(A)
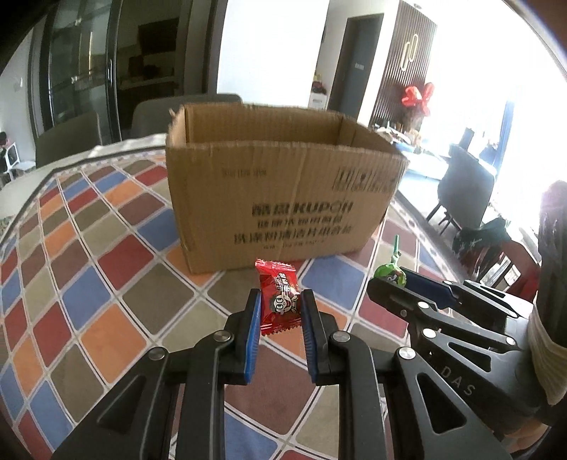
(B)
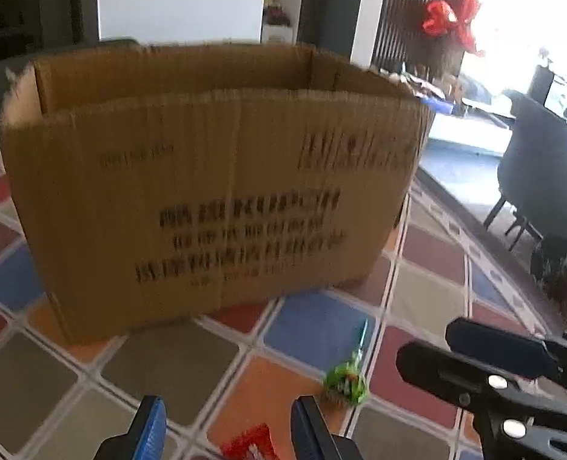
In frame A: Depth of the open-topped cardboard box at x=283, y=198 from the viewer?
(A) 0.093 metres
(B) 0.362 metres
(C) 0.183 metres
C

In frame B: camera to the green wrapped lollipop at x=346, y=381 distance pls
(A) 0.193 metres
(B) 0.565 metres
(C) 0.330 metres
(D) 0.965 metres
A

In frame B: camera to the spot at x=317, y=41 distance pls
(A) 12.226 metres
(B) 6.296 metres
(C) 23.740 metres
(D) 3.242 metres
D

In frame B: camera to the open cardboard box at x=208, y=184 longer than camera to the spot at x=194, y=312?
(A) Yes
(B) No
B

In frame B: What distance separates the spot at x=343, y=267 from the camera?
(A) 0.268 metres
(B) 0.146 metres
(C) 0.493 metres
A

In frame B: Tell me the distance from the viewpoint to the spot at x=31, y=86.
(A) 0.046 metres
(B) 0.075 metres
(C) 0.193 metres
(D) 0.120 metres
C

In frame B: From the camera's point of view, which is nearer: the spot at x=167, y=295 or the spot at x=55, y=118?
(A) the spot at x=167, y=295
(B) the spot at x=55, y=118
B

